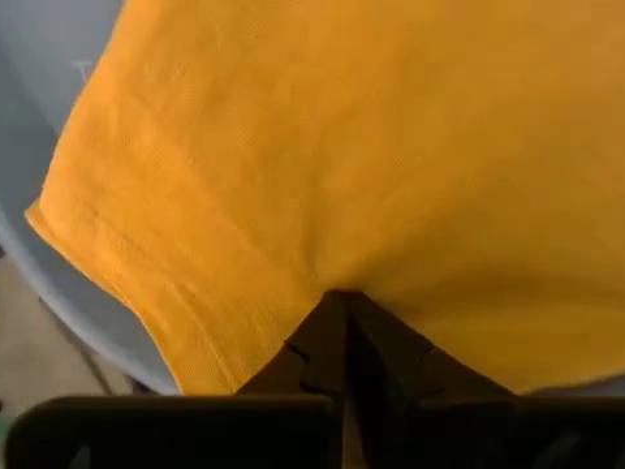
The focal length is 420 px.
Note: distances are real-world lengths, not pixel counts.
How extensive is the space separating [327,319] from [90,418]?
2.19 inches

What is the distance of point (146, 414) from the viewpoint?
0.113 ft

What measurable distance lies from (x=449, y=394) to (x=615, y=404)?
25 mm

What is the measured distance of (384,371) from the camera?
70 millimetres

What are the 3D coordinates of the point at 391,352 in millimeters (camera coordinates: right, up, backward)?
(13, -20, -72)

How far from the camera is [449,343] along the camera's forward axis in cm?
10.5

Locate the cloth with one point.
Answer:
(405,155)

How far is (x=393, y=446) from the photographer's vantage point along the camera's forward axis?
0.07 m

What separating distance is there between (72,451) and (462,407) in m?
0.04

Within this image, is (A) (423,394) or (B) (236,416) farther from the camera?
(A) (423,394)

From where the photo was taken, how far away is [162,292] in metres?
0.12

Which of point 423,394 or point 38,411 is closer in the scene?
point 38,411

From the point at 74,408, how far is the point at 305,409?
19 millimetres

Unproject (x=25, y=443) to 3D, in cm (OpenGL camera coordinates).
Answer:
(-2.5, -1.8, -3.5)

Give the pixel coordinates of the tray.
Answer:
(26, 78)

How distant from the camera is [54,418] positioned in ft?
0.11

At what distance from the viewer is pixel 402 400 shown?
6.2 cm

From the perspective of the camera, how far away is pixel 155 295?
120 mm
